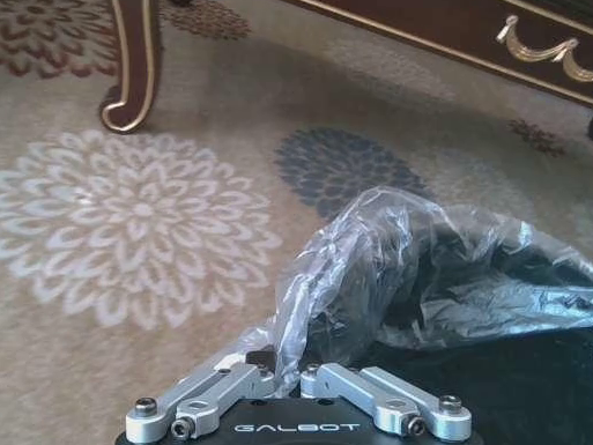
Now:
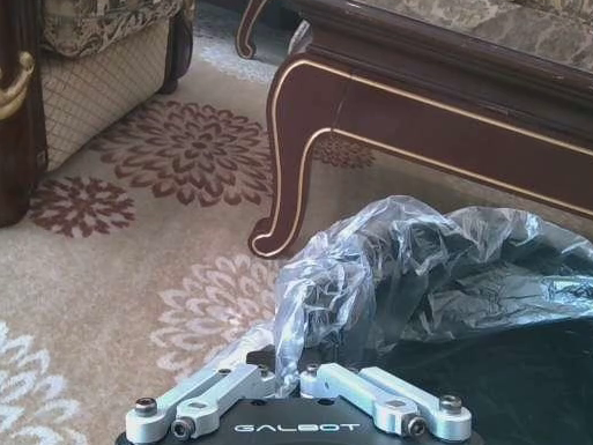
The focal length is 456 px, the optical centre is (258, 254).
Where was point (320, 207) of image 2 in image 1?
[190, 78]
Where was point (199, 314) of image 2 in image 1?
[39, 196]
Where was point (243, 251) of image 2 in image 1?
[95, 126]
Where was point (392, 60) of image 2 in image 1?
out of view
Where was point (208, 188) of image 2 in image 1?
[49, 59]
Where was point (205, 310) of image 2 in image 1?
[46, 191]
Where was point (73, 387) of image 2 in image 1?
out of view
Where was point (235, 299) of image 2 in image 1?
[84, 178]
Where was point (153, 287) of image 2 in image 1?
out of view
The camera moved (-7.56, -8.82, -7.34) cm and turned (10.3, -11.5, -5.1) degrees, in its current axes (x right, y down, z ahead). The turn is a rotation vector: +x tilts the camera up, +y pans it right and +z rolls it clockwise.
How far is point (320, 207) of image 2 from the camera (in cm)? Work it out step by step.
In image 1: (190, 78)
Lens distortion: small
Corrected for the turn = (190, 78) rotated by (-10.3, 11.5, 5.1) degrees = (295, 167)
Shift in y = 167 − 207 = -40 px
Pixels from centre = 167 − 254 = -87 px
Depth = (focal length × move down − pixels from centre × move ahead) / shift = (456 × (-8.82) − (-87) × (-7.34)) / (-40) = (-4021.92 − 638.58) / (-40) = -4660.5 / (-40) = 116.5 cm
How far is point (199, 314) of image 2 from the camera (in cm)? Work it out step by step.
In image 1: (39, 196)
Lens distortion: small
Corrected for the turn = (39, 196) rotated by (-10.3, 11.5, 5.1) degrees = (146, 266)
Shift in x = 146 − 199 = -53 px
Pixels from centre = 146 − 258 = -112 px
Depth = (focal length × move right − pixels from centre × move ahead) / shift = (456 × (-7.56) − (-112) × (-7.34)) / (-53) = (-3447.36 − 822.08) / (-53) = -4269.44 / (-53) = 80.6 cm
